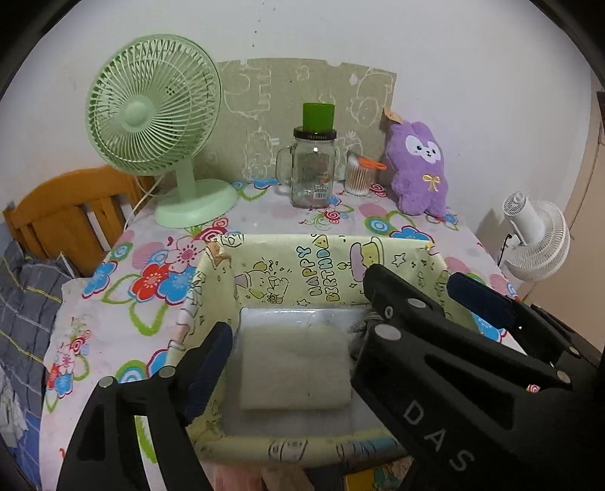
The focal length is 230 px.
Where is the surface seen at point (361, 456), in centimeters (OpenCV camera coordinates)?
(2.5, 8.5, 7.4)

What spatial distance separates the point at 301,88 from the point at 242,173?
23.6 cm

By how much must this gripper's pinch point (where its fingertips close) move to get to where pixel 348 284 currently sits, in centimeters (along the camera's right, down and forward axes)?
(4.0, -1.6, 7.9)

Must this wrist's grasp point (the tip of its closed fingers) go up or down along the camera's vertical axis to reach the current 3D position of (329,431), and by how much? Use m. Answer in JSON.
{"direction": "down", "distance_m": 0.101}

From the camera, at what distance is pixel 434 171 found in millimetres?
390

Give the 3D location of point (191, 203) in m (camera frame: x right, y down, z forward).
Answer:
(-0.207, -0.112, 0.381)

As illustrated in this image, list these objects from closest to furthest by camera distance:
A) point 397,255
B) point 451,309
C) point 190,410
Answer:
1. point 190,410
2. point 451,309
3. point 397,255

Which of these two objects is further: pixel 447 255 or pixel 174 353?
pixel 447 255

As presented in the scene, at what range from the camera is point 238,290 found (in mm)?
211

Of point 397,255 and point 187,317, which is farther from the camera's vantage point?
point 397,255

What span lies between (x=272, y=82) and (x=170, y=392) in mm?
510

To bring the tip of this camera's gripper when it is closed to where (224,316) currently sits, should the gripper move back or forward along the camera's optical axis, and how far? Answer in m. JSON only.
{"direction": "forward", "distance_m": 0.049}

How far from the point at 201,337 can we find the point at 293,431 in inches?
4.16

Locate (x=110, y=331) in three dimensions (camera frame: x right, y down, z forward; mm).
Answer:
(-238, 83, 202)

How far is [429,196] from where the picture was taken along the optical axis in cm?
39.9

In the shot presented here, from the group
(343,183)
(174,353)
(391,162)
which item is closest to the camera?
(174,353)

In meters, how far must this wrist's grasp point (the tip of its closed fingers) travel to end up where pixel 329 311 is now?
0.10

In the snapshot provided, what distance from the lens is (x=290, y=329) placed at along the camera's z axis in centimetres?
20.9

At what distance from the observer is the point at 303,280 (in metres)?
0.20

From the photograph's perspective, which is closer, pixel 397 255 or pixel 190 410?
pixel 190 410

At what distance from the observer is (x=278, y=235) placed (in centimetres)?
18.3

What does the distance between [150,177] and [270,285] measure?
1.546 feet

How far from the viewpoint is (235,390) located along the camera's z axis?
17.2cm

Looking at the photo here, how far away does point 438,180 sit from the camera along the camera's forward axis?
0.39 metres

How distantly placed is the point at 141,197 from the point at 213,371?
1.805 feet

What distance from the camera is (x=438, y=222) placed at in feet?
1.36

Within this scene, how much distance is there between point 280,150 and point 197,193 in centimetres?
20.1
